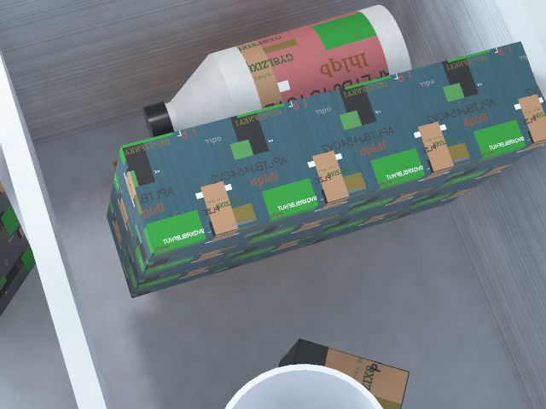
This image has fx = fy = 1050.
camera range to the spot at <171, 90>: 77.0 cm.
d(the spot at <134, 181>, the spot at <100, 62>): 20.8 cm.
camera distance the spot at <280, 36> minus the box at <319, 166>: 13.0 cm.
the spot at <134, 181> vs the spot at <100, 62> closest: The spot at <134, 181>.
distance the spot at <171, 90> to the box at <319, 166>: 26.9 cm.
